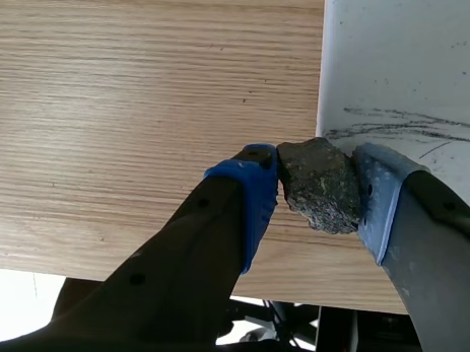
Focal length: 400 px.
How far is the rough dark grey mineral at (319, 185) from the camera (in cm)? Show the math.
Physical size ≈ 3.0 cm
Opposite edges: (312, 139), (327, 231)
Size in the image = √((327 - 312)² + (231 - 139)²) = 93 px
Depth = focal length · physical size / size in the image = 400 · 3.0 / 93 = 12.9 cm
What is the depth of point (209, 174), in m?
0.11
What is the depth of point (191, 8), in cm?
10.9
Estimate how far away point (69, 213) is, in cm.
15.7
